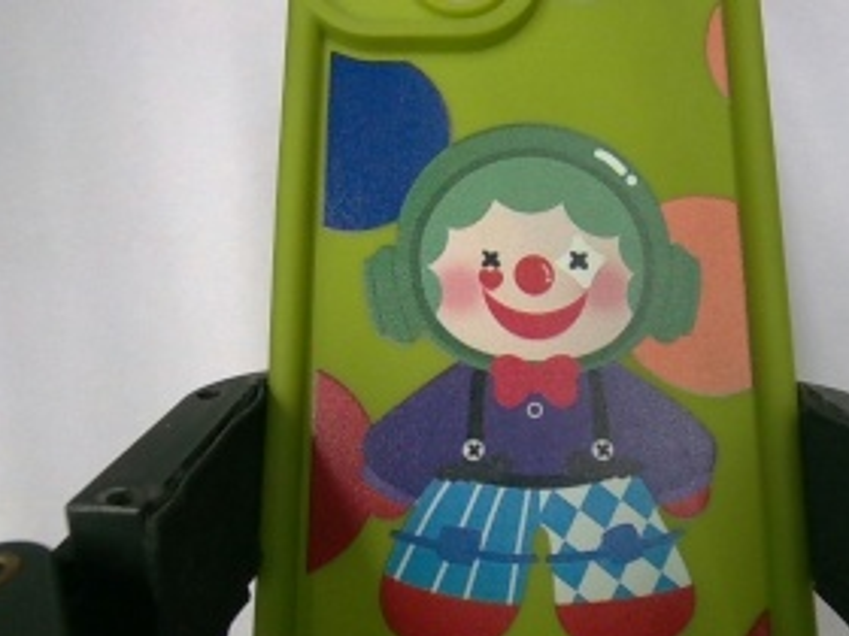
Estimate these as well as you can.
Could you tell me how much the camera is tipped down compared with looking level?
Approximately 72°

